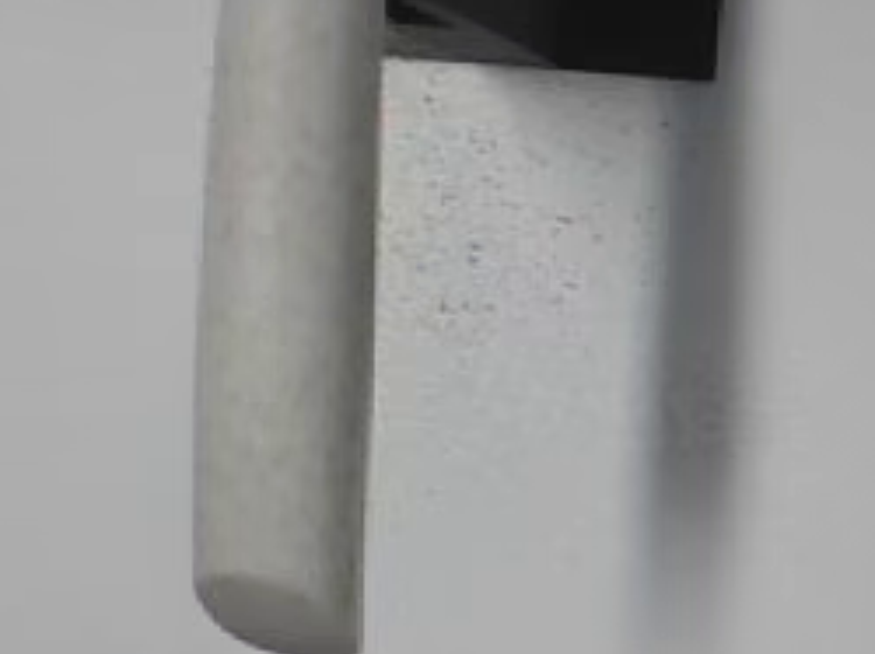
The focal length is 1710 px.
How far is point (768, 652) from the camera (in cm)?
34.6
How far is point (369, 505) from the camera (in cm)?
35.5
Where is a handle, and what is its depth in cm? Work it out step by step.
Location: (285, 320)
Edges: (212, 163), (376, 169)
Span in pixels = sqrt((376 - 212)**2 + (169 - 163)**2) = 164 px
True span ~ 1.9 cm
Depth = focal length * true span / span in pixels = 1710 * 1.9 / 164 = 19.8 cm
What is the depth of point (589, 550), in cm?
34.9
